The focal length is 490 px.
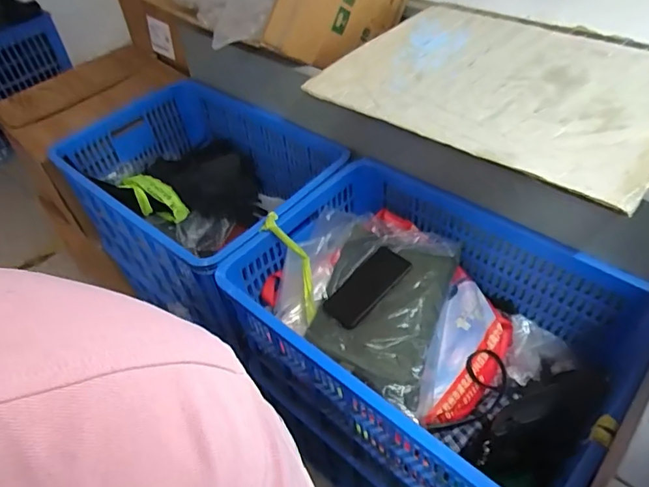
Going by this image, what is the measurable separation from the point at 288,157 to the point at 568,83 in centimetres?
60.9

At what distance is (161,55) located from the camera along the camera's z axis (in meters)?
1.351

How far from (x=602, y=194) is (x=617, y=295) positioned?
0.210 metres

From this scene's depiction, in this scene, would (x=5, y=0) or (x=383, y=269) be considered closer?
(x=383, y=269)

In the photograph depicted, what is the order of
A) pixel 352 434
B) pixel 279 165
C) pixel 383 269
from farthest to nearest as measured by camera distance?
pixel 279 165, pixel 383 269, pixel 352 434

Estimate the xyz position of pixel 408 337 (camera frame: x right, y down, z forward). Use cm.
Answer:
(13.9, 15.6, 82.1)

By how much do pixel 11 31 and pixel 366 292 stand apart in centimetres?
176.3

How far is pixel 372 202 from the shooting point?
1017mm

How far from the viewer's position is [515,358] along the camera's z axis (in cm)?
91.4

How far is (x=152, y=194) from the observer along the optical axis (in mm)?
1183

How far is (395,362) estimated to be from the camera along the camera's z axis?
0.796m

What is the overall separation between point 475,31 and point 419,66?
19.4 cm

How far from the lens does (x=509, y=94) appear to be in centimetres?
85.3

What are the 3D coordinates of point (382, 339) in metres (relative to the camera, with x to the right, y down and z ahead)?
(0.096, 0.160, 0.824)

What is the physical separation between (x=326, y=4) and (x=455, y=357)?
69.5 cm

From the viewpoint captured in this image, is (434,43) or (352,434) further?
(434,43)

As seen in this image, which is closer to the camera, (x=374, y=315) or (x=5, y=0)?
(x=374, y=315)

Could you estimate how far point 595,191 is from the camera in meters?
0.670

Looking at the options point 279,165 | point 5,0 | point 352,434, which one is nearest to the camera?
point 352,434

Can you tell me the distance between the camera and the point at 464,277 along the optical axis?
36.60 inches

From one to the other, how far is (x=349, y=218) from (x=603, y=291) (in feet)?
1.530

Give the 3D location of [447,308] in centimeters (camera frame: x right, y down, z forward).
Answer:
(22.6, 11.9, 91.0)

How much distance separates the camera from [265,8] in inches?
34.31
